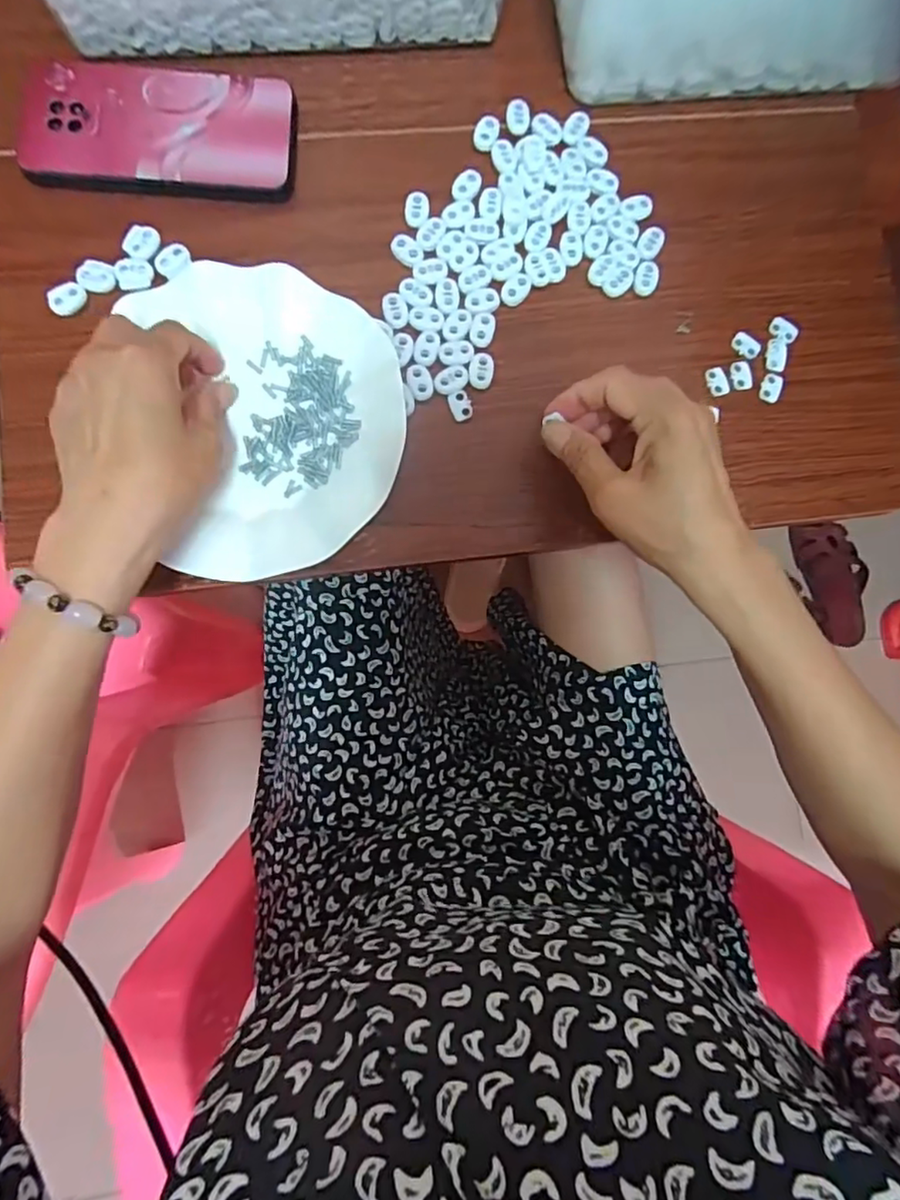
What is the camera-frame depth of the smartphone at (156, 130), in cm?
37.4
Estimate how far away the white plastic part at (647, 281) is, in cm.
38.8
